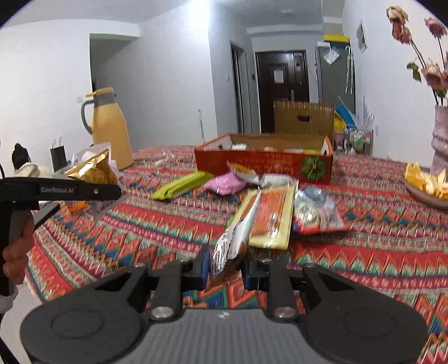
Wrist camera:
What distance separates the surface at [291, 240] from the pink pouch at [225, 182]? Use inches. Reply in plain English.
The direct distance between the surface at [291, 240] and the pink pouch at [225, 182] works out to 8.0 in.
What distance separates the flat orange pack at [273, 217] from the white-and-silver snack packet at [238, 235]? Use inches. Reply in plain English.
The direct distance between the flat orange pack at [273, 217] and the white-and-silver snack packet at [238, 235] works out to 7.0 in.
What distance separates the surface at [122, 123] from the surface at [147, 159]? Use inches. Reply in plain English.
The direct distance between the surface at [122, 123] and the surface at [147, 159] works out to 6.8 in.
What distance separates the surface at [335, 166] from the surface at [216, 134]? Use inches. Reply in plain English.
The direct distance between the surface at [335, 166] and the surface at [216, 134] works out to 103.0 in.
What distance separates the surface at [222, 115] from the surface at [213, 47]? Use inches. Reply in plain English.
The direct distance between the surface at [222, 115] and the surface at [213, 47] works out to 43.9 in.
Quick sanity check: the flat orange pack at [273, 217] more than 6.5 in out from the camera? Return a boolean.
True
